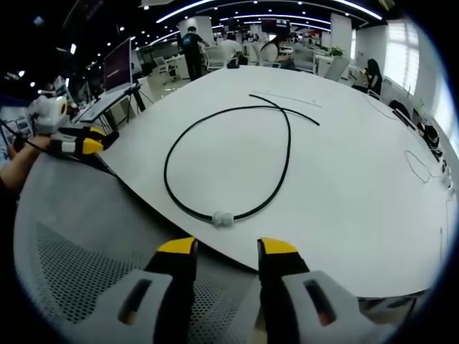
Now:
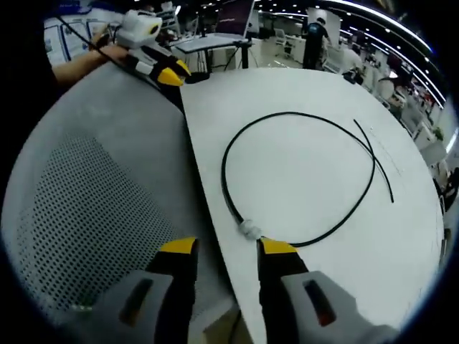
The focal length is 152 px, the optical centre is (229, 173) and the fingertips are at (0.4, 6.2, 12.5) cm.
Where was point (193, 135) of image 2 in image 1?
[131, 185]
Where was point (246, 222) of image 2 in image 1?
[215, 216]
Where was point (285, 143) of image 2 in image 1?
[206, 145]
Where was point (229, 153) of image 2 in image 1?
[167, 178]
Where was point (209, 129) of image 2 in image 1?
[141, 173]
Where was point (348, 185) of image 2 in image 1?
[272, 142]
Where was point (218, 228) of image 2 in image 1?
[198, 235]
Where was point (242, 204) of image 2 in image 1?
[201, 206]
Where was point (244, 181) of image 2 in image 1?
[192, 191]
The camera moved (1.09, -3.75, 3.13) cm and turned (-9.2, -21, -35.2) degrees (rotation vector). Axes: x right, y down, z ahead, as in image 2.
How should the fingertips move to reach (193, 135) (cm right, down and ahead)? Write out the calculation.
Same point in image 1: (131, 185)
Lens distortion: too large to triangulate
Depth ~ 31.7 cm
Right of the camera ~ -7.8 cm
Down from the camera ~ -8.3 cm
From the fingertips = (right, down, depth) - fingertips = (-7.8, -8.3, 31.7) - (0.4, 6.2, 12.5) = (-8.2, -14.5, 19.2) cm
Between the fingers? no
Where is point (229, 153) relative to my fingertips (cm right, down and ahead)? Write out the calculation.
Same point in image 1: (167, 178)
Lens distortion: too large to triangulate
Depth ~ 28.4 cm
Right of the camera = (x - centre x) * depth / focal length = (229 - 229) * 28.4 / 152 = 0.0 cm
Down from the camera = (y - centre y) * depth / focal length = (153 - 173) * 28.4 / 152 = -3.7 cm
From the fingertips = (right, down, depth) - fingertips = (0.0, -3.7, 28.4) - (0.4, 6.2, 12.5) = (-0.4, -9.9, 15.9) cm
Between the fingers? no
